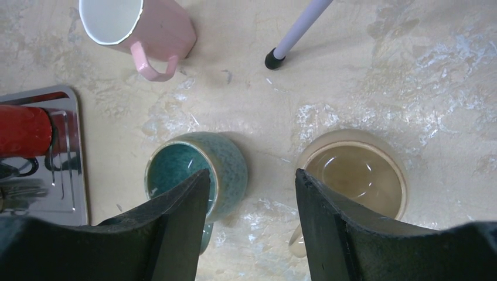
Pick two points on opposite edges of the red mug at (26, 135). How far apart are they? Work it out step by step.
Actual size ~ 8.3 cm
Opposite edges: (26, 106), (26, 157)
Size in the image = 157 - 106 = 51 px
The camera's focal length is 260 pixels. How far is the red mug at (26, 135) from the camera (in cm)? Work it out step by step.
Depth = focal length * actual size / size in the image = 260 * 8.3 / 51 = 42.3 cm
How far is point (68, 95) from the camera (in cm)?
41.5
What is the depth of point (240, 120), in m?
0.326
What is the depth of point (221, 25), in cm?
32.9
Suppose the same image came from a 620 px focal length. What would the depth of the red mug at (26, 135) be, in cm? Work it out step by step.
Depth = focal length * actual size / size in the image = 620 * 8.3 / 51 = 100.9 cm
